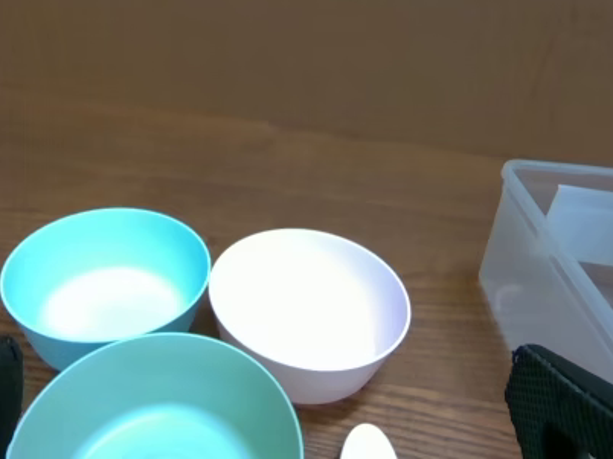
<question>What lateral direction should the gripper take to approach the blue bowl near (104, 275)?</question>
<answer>left</answer>
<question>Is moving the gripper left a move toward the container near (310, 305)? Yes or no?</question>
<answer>no</answer>
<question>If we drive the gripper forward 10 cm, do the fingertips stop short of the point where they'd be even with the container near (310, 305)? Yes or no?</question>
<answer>yes</answer>
